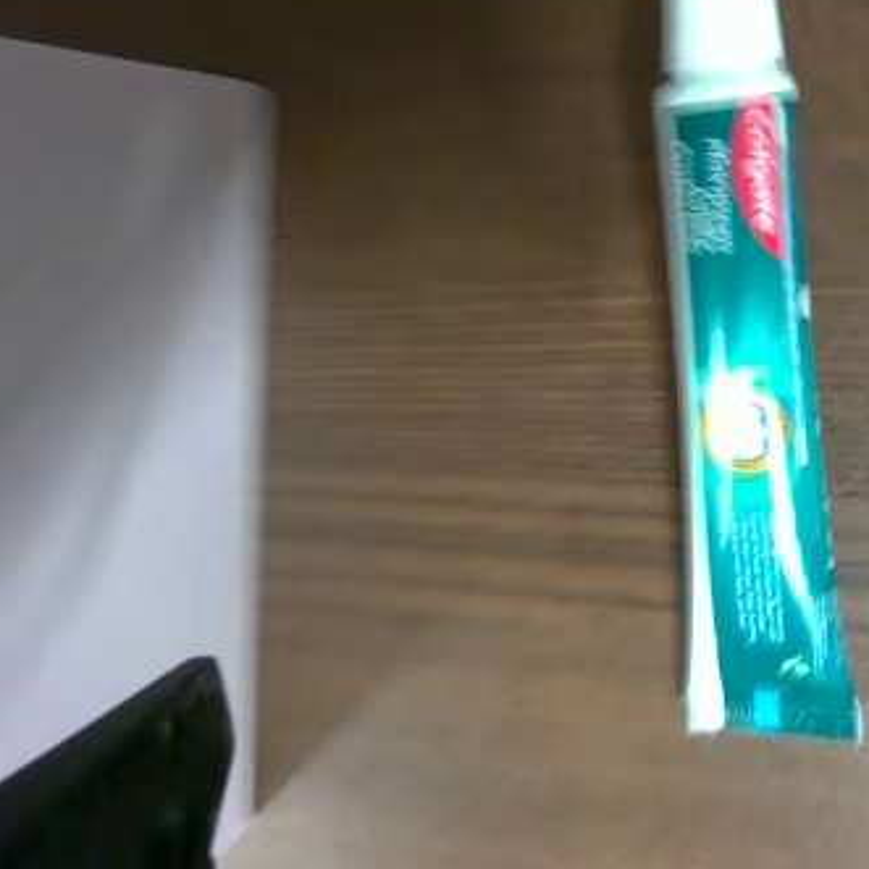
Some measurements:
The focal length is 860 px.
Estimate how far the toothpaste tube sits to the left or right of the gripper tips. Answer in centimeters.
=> right by 4.6 cm
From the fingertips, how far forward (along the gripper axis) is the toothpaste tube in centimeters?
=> around 6.0 cm
